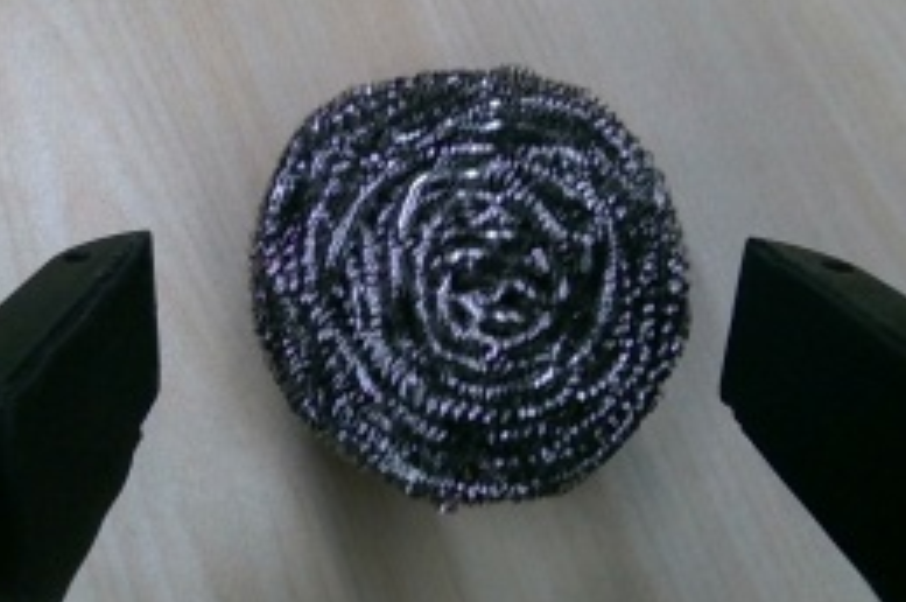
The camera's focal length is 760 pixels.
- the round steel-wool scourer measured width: 2.2in.
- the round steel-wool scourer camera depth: 3.7in.
